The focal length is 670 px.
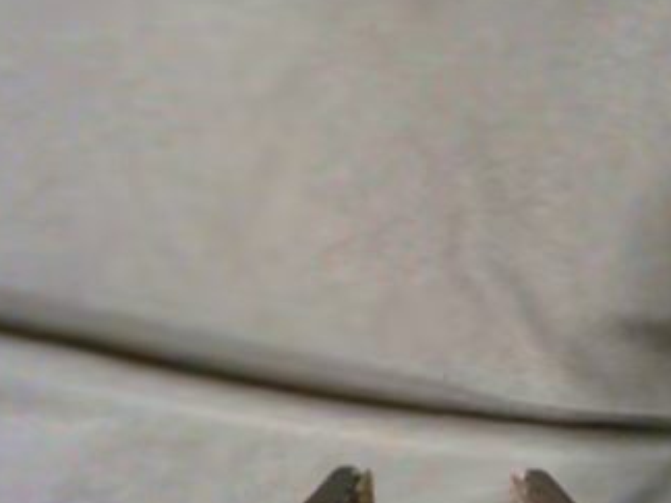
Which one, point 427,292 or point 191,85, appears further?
point 191,85

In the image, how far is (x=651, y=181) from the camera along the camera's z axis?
19.4 centimetres

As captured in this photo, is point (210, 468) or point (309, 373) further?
point (210, 468)

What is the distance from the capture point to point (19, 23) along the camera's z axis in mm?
307

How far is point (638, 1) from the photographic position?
0.608 ft

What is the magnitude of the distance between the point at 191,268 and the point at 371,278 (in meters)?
0.083

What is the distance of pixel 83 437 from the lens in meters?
0.348

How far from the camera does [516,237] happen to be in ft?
0.717

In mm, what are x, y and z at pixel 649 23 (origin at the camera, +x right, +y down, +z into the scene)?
(91, -67, 185)

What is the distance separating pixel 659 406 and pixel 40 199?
0.275 metres

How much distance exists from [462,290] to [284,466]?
0.383 feet

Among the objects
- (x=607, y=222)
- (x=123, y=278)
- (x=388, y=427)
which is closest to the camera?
(x=607, y=222)

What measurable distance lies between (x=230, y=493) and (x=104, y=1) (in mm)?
214

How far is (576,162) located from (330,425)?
14.3cm

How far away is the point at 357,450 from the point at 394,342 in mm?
51

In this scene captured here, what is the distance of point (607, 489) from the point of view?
221 millimetres

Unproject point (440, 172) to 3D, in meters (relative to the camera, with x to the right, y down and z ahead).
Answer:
(0.036, -0.027, 0.227)

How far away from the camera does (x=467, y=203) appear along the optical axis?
22.5cm

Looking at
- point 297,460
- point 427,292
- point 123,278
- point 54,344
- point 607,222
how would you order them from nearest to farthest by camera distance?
point 607,222
point 427,292
point 297,460
point 123,278
point 54,344

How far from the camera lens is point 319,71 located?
24.2 cm

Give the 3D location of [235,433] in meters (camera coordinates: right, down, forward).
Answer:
(-0.042, 0.079, 0.299)

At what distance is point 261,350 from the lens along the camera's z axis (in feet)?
0.924
